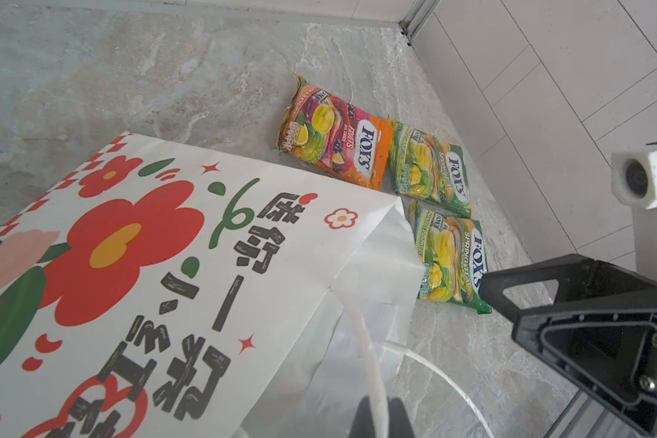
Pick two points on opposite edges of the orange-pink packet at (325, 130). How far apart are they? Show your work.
Actual size ≈ 17.0 cm
Edge pixels: (286, 112), (387, 160)
Size in the image = √((387 − 286)² + (160 − 112)²) = 112 px
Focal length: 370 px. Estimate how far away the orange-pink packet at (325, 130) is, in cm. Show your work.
Distance from the camera = focal length × actual size ÷ size in the image = 370 × 17.0 ÷ 112 = 56.2 cm
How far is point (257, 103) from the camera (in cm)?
53.3
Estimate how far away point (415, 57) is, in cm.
80.2
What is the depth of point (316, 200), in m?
0.211
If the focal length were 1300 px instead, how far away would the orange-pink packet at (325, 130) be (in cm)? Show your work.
Distance from the camera = focal length × actual size ÷ size in the image = 1300 × 17.0 ÷ 112 = 197.3 cm
